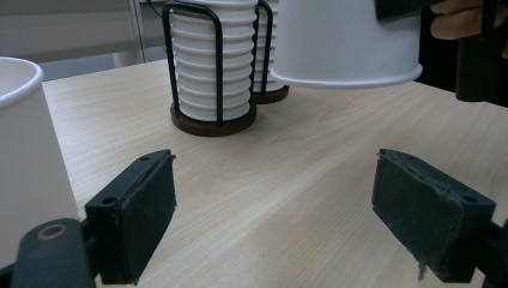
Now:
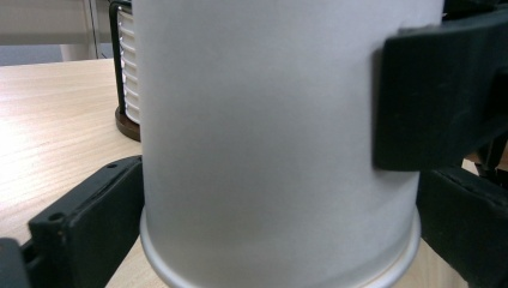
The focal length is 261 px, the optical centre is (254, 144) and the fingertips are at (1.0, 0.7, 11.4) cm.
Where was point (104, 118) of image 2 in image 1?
[162, 114]
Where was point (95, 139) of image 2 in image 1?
[155, 134]
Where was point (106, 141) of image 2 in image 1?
[164, 135]
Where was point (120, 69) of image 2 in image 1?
[173, 67]
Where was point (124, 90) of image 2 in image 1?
[177, 87]
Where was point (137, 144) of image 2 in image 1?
[192, 137]
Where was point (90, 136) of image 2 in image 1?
[151, 131]
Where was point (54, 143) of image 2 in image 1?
[122, 139]
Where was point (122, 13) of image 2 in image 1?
[174, 15]
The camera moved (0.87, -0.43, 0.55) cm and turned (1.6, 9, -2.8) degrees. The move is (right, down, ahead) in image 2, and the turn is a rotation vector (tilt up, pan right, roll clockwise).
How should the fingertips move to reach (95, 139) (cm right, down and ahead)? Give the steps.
In image 1: (155, 134)
Lens distortion: small, but the shift is too small to rely on once the turn is undone
Estimated depth ≈ 25.9 cm
Right of the camera ≈ -15.9 cm
Down from the camera ≈ -0.4 cm
Offset = (right, down, depth) − fingertips = (-15.9, -0.4, 25.9) − (1.0, 0.7, 11.4) = (-16.9, -1.1, 14.5) cm
Would closing now pinch that exact spot? no
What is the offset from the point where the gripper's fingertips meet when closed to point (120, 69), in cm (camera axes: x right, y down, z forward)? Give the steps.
In image 1: (173, 67)
Lens distortion: small, but the shift is too small to rely on once the turn is undone
Estimated depth ≈ 26.0 cm
Right of the camera = (x − centre x) × depth / focal length = (120 − 254) × 26.0 / 261 = -13.3 cm
Down from the camera = (y − centre y) × depth / focal length = (69 − 144) × 26.0 / 261 = -7.5 cm
Offset = (right, down, depth) − fingertips = (-13.3, -7.5, 26.0) − (1.0, 0.7, 11.4) = (-14.3, -8.2, 14.6) cm
Would closing now pinch that exact spot? no
